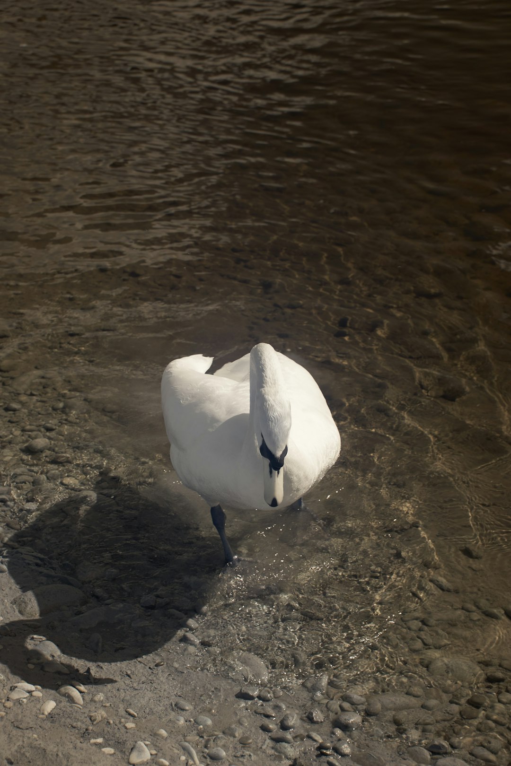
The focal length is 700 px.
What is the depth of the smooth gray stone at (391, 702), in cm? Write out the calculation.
Endpoints: (367, 702), (421, 702)
Real size ≈ 24.7 cm
Size in pixels = 421 − 367 = 54 px
Distance = focal length × real size / size in pixels = 700 × 24.7 / 54 = 320.2 cm
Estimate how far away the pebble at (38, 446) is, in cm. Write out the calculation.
Endpoints: (24, 448), (50, 443)
Real size ≈ 17.8 cm
Size in pixels = √((50 − 24)² + (448 − 443)²) = 26 px
Distance = focal length × real size / size in pixels = 700 × 17.8 / 26 = 479.2 cm
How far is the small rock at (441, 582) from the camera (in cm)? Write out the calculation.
Endpoints: (431, 575), (452, 592)
Real size ≈ 14.6 cm
Size in pixels = √((452 − 431)² + (592 − 575)²) = 27 px
Distance = focal length × real size / size in pixels = 700 × 14.6 / 27 = 378.5 cm
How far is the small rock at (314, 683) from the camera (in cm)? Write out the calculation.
Endpoints: (302, 683), (327, 683)
Real size ≈ 11.6 cm
Size in pixels = 327 − 302 = 25 px
Distance = focal length × real size / size in pixels = 700 × 11.6 / 25 = 324.8 cm
